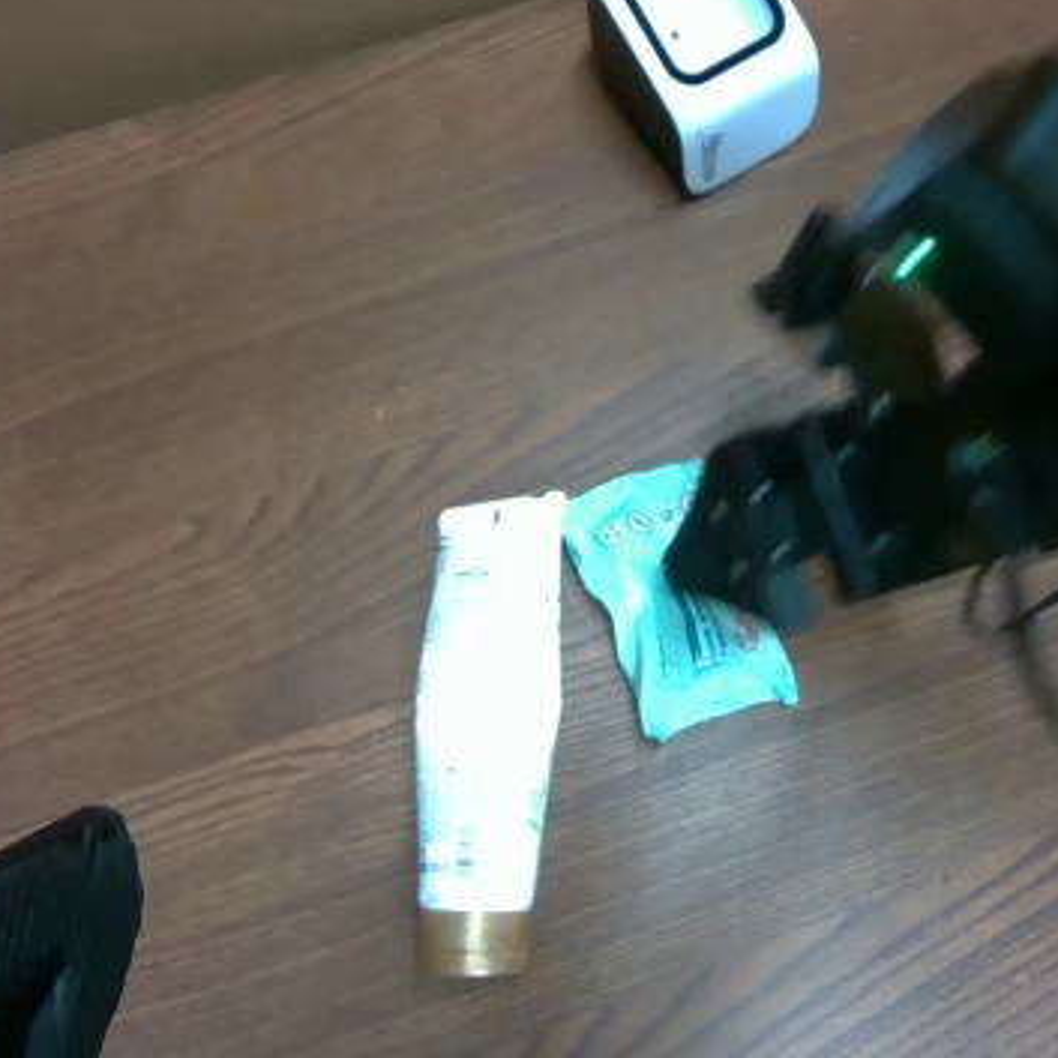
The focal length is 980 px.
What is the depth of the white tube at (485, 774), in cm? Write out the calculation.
True size ~ 21.3 cm
Opposite edges: (479, 976), (493, 506)
Size in pixels = sqrt((493 - 479)**2 + (976 - 506)**2) = 470 px
Distance from the camera = focal length * true size / size in pixels = 980 * 21.3 / 470 = 44.4 cm
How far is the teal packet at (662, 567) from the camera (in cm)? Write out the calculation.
True size ~ 12.4 cm
Opposite edges: (625, 478), (724, 713)
Size in pixels = sqrt((724 - 625)**2 + (713 - 478)**2) = 255 px
Distance from the camera = focal length * true size / size in pixels = 980 * 12.4 / 255 = 47.7 cm
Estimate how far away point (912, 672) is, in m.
0.48
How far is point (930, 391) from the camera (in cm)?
31.7
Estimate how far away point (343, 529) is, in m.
0.50
